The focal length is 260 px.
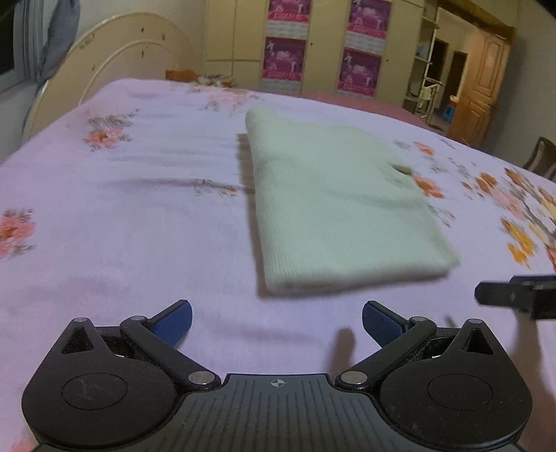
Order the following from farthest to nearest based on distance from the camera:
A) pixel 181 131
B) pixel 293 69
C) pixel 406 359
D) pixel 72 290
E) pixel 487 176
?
1. pixel 293 69
2. pixel 487 176
3. pixel 181 131
4. pixel 72 290
5. pixel 406 359

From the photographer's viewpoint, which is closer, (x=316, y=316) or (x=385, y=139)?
(x=316, y=316)

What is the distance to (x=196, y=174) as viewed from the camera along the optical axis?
29.1 centimetres

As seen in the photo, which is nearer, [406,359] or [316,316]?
[406,359]

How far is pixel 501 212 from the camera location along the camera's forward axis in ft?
1.17

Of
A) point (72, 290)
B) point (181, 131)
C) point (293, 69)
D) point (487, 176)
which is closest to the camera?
point (72, 290)

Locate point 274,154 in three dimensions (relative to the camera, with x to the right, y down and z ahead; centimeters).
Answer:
(-0.6, -9.1, 25.9)

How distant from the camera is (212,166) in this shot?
0.998 feet

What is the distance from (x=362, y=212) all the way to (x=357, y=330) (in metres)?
0.11

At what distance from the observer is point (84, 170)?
288mm

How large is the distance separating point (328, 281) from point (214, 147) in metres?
0.25

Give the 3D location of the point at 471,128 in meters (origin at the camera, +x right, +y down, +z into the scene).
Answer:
(2.539, -1.496, 2.514)

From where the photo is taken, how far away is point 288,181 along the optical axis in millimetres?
240

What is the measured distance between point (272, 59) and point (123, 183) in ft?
8.12

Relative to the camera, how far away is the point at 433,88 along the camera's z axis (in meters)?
3.49

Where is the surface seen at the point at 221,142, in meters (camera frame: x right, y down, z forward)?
(-0.083, -0.143, 0.350)

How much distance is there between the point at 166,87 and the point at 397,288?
0.60 m

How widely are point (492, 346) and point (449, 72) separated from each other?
19.530 ft

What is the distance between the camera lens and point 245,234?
0.782 feet

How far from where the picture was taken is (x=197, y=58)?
1.84m

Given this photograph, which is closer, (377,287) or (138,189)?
(377,287)

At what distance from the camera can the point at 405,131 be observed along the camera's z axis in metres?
0.53

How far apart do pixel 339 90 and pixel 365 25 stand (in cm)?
78.5
